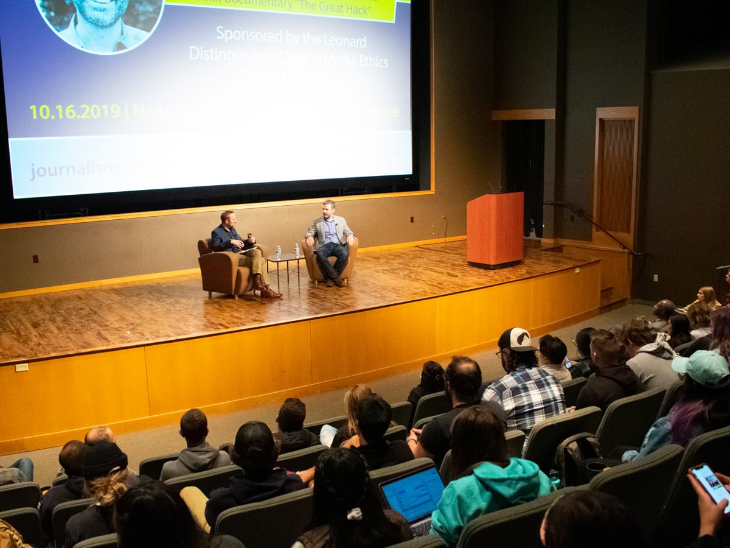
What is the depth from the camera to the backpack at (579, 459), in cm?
330.1
